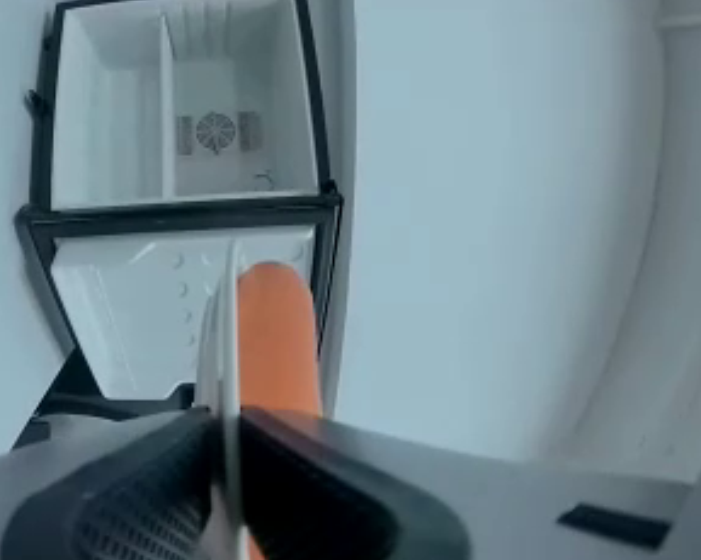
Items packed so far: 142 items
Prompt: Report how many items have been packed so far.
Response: 142 items have been packed so far.

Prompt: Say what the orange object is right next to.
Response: A thin white object in the gripper

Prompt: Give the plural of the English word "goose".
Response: Geese

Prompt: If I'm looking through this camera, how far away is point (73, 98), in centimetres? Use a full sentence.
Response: The distance from the camera to point (73, 98) comes out to 45.5 centimeters.

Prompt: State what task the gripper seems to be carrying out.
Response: It seems to be moving a held item to or from an open cooler-like container.

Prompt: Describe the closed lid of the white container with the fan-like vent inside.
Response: The lid isn't closed; it's open

